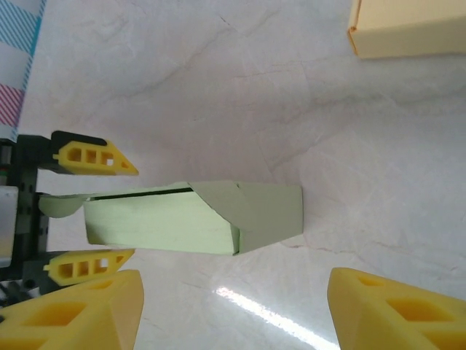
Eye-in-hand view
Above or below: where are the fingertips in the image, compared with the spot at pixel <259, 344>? above
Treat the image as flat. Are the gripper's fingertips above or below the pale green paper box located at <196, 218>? below
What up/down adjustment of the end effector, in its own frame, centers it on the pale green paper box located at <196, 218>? down 2.5cm
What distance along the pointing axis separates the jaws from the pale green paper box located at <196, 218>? 7.4cm
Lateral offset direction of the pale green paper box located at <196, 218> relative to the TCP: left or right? left
